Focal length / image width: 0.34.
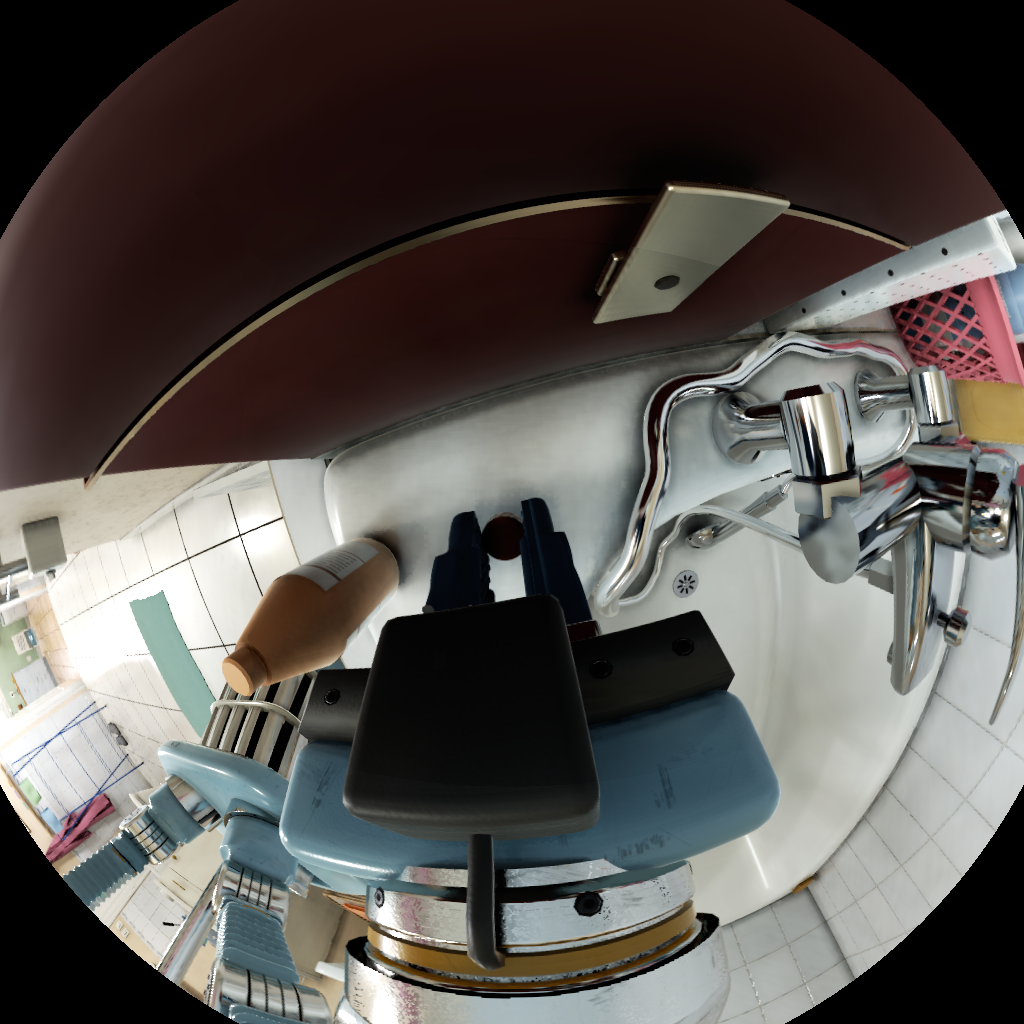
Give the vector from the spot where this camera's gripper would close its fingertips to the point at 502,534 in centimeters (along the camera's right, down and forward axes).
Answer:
(-0.1, 0.1, -0.6)

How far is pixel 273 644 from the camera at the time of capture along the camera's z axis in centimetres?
8.8

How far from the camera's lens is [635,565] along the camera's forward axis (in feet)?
0.548

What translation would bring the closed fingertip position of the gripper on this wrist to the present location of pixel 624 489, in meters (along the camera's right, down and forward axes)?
(0.063, -0.021, 0.020)

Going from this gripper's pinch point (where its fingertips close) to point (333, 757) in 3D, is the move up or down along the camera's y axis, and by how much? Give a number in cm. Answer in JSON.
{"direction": "down", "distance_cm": 4.1}

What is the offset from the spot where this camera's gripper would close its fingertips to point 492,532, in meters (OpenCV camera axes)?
(-0.005, 0.000, -0.007)

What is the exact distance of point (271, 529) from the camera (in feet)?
2.576

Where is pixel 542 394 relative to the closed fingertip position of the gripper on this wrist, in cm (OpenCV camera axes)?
(1.9, -6.9, 1.4)

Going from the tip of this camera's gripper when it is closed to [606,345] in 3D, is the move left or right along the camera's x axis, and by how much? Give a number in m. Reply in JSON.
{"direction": "right", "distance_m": 0.043}

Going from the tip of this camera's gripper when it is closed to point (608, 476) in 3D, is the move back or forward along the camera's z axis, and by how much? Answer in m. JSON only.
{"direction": "forward", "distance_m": 0.019}

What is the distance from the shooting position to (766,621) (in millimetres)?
594

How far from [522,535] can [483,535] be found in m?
0.017

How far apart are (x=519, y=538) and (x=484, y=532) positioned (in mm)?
15

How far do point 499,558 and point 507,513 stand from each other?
0.021m

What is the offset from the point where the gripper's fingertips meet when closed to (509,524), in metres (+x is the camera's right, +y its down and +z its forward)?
(0.002, -0.003, -0.007)

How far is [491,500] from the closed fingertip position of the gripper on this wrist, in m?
0.028

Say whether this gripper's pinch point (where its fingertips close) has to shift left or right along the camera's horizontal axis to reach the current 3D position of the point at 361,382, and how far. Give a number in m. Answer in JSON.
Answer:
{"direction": "left", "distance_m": 0.041}

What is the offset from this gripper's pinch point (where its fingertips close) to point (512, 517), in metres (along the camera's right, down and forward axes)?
(0.004, -0.006, -0.007)

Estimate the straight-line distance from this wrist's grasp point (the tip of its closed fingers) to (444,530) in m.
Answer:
0.042

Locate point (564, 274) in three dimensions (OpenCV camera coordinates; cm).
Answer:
(1.1, -5.0, 6.2)
